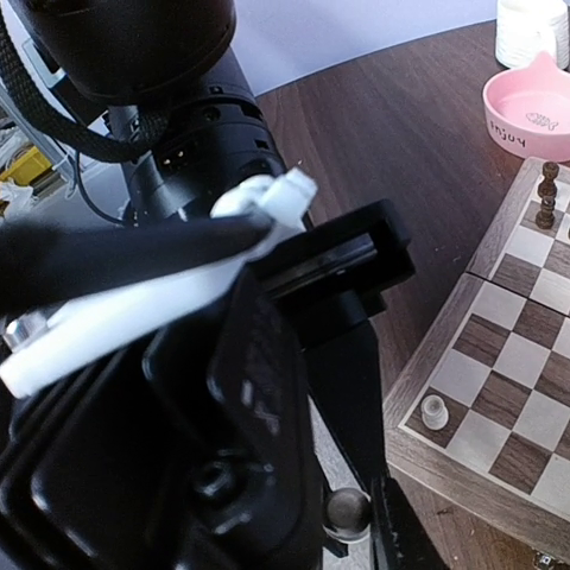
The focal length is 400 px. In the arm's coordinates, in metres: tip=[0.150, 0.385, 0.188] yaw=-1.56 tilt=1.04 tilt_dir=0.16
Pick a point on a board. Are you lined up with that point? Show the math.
Board: pixel (565, 355)
Where the gripper would land, going straight down: (347, 497)
Gap right in the picture ≈ 0.111 m
Gap up in the picture ≈ 0.084 m
Picture right, in the arm's axes = (cos(yaw), sin(yaw)) = (cos(-1.56), sin(-1.56)) = (0.011, -1.000)
Picture up, in the arm's axes = (-sin(yaw), cos(yaw)) = (1.000, 0.011)
Move = gap right · picture right + gap up · picture up = 0.111 · (0.011, -1.000) + 0.084 · (1.000, 0.011) = (0.085, -0.110) m
New position = tip + move = (0.150, 0.385) + (0.085, -0.110) = (0.235, 0.275) m
Distance to move = √(0.085² + (-0.110)²) = 0.139 m
Lined up (within 0.02 m)? 0.139 ≥ 0.02, so no
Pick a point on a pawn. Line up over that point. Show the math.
Pawn: pixel (434, 406)
Where the gripper would land, going straight down: (347, 497)
Gap right in the picture ≈ 0.020 m
Gap up in the picture ≈ 0.065 m
Picture right, in the arm's axes = (cos(yaw), sin(yaw)) = (cos(-1.56), sin(-1.56)) = (0.011, -1.000)
Picture up, in the arm's axes = (-sin(yaw), cos(yaw)) = (1.000, 0.011)
Move = gap right · picture right + gap up · picture up = 0.020 · (0.011, -1.000) + 0.065 · (1.000, 0.011) = (0.065, -0.019) m
New position = tip + move = (0.150, 0.385) + (0.065, -0.019) = (0.215, 0.366) m
Distance to move = √(0.065² + (-0.019)²) = 0.068 m
Lined up already (within 0.02 m)? 0.068 ≥ 0.02, so no
